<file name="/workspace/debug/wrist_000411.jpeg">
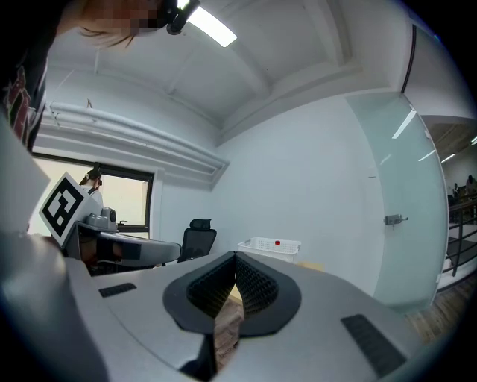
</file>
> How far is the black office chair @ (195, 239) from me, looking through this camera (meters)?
Around 1.48 m.
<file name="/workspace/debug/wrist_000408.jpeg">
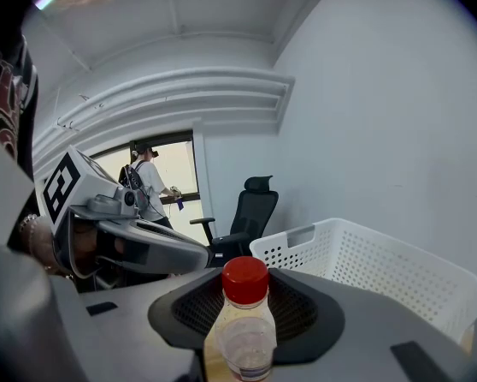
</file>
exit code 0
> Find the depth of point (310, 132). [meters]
1.01 m.
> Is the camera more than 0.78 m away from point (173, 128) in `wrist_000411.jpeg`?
Yes
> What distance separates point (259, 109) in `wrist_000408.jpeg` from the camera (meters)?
About 1.54 m from the camera.
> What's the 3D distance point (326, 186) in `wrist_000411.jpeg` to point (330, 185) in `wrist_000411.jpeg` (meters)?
It's about 0.04 m.
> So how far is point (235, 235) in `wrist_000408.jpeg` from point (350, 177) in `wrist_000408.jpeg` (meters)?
Approximately 0.84 m.
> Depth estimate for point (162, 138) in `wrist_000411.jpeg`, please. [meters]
Roughly 1.14 m from the viewpoint.
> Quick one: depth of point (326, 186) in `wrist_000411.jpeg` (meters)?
1.01 m from the camera.
